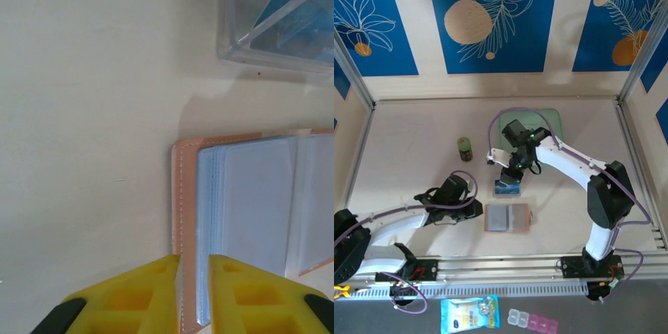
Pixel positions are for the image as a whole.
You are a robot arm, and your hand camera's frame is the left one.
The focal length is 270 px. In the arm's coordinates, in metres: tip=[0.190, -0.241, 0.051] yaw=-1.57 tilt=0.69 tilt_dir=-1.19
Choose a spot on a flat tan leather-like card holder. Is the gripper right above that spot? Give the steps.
Flat tan leather-like card holder: pixel (273, 202)
Going straight down, the gripper lands at: (144, 232)
Gap right in the picture ~ 0.071 m
Gap up in the picture ~ 0.002 m
Picture right, in the arm's axes = (cos(yaw), sin(yaw)) = (cos(-1.57), sin(-1.57)) = (0.001, -1.000)
Picture up, in the arm's axes = (-sin(yaw), cos(yaw)) = (1.000, 0.001)
Move = gap right * picture right + gap up * picture up = 0.071 * (0.001, -1.000) + 0.002 * (1.000, 0.001) = (0.002, -0.071) m
Target = tip + move = (0.190, -0.241) + (0.002, -0.071) = (0.192, -0.312) m
Distance to move = sqrt(0.002**2 + (-0.071)**2) = 0.071 m
Lined up (within 0.02 m)? 0.071 >= 0.02, so no
